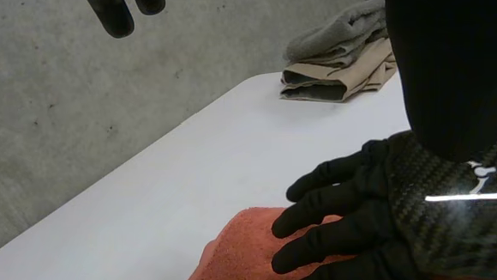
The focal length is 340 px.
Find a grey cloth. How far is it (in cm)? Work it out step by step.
Position in the image: (333, 45)
Edge pixels: (330, 20), (354, 61)
Apparent size = √((354 - 330)² + (61 - 20)²) = 48 px
True size ≈ 8.3 cm
Distance from the camera = focal length × true size / apparent size = 340 × 8.3 / 48 = 58.8 cm
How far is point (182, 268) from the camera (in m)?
0.343
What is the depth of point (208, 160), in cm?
56.0
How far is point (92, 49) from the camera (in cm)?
66.3
